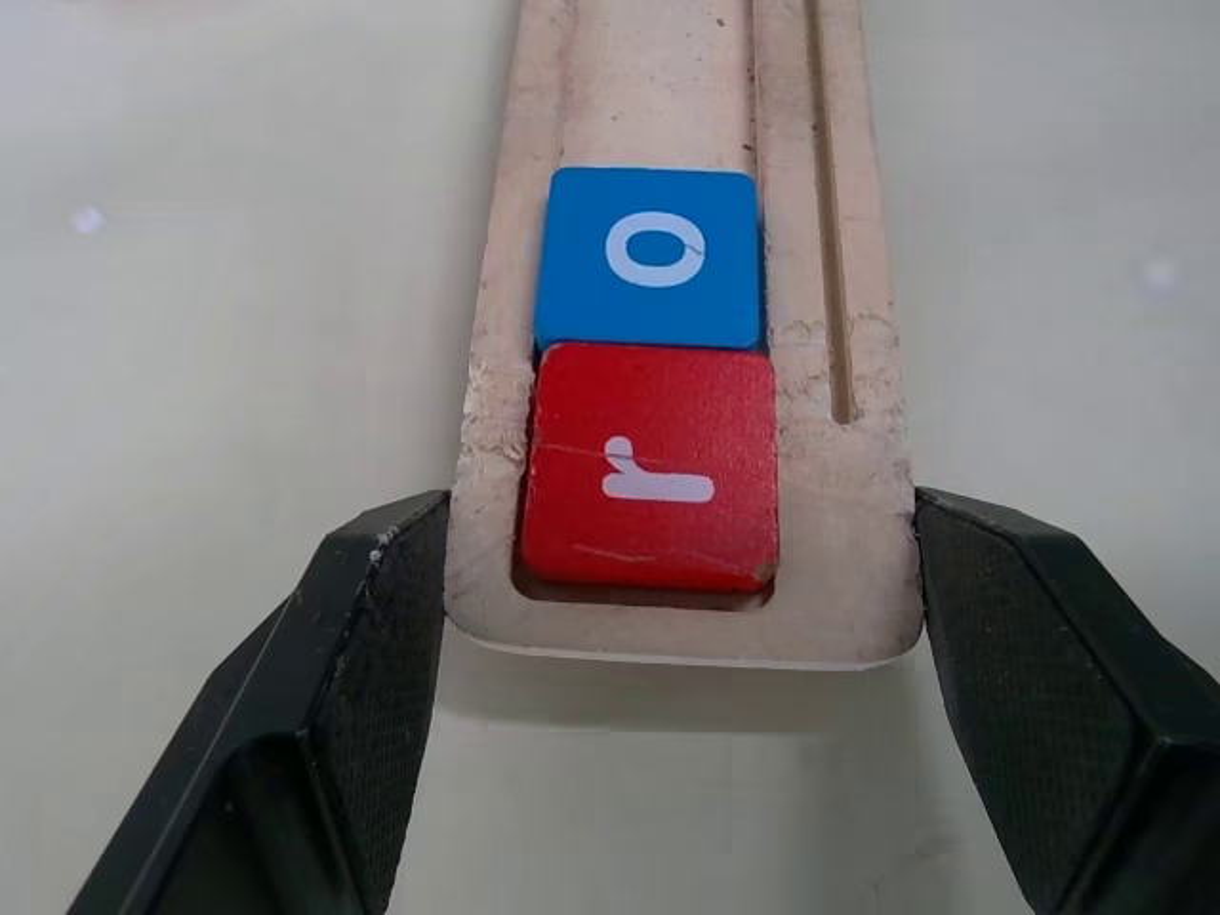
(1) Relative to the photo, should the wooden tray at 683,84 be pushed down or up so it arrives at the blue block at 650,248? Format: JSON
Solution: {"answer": "down"}
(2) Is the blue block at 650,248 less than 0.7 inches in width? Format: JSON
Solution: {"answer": false}
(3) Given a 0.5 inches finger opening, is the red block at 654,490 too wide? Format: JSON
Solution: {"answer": true}
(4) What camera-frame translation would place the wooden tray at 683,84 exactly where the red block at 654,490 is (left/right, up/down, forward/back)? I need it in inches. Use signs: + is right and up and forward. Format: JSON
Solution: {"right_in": -0.3, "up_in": -2.5, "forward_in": -1.2}
